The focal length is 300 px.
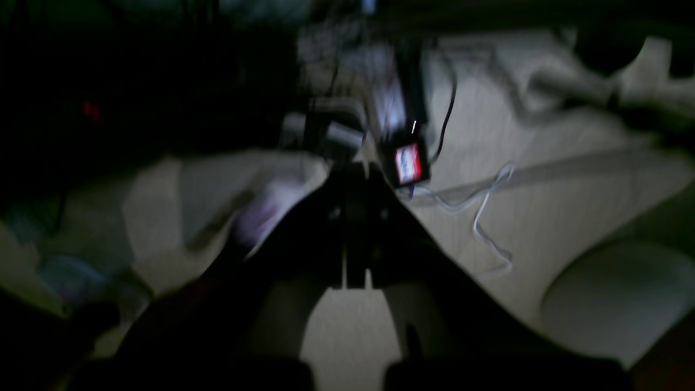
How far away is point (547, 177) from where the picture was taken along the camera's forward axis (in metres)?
0.304

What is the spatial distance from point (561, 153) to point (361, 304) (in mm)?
273

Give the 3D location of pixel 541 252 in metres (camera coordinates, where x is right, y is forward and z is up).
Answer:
(0.223, 0.346, -0.063)

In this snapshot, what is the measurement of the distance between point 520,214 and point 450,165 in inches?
4.14

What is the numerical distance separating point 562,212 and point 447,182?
0.144m

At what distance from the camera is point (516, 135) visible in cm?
27.9

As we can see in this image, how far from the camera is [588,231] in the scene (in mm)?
340

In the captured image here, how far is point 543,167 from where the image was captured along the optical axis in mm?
297

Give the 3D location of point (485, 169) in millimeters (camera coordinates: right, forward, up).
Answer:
(132, 292, 29)

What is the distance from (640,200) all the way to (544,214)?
0.373 ft

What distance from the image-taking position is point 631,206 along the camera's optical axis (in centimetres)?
33.2

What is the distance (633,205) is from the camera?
332 mm

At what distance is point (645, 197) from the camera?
32.5cm

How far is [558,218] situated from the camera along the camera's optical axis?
0.327 m

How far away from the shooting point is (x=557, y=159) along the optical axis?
29.5cm

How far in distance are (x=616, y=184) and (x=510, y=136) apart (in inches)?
5.81

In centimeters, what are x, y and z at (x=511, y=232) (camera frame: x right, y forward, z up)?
(17.8, 32.9, -3.7)

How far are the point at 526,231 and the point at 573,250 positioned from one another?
7.4cm
